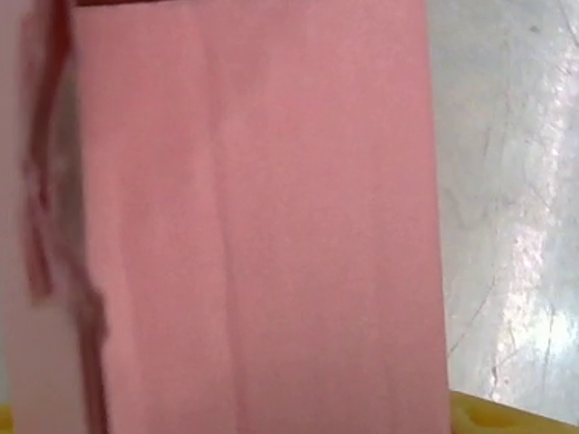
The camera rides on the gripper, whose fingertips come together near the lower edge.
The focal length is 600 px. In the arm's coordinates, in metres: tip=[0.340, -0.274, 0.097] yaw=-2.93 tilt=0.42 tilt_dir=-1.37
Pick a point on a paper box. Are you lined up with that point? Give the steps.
Paper box: at (248, 258)
Where the gripper would land: (244, 424)
Error right in the picture ≈ 0.000 m
Error up in the picture ≈ 0.030 m
Picture right, in the arm's axes = (cos(yaw), sin(yaw)) = (cos(-2.93), sin(-2.93)) = (-0.978, -0.210)
Picture up, in the arm's axes = (-sin(yaw), cos(yaw)) = (0.210, -0.978)
Move = error right · picture right + error up · picture up = 0.000 · (-0.978, -0.210) + 0.030 · (0.210, -0.978) = (0.006, -0.029) m
Target = tip + move = (0.340, -0.274) + (0.006, -0.029) = (0.346, -0.303) m
Length of the move = √(0.006² + (-0.029)²) = 0.030 m
Lined up (within 0.02 m)? 0.030 ≥ 0.02, so no
